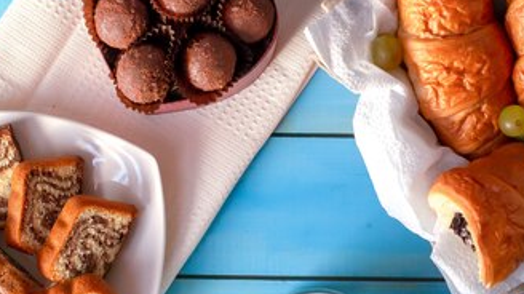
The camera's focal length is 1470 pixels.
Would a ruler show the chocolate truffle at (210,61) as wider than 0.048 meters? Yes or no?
No

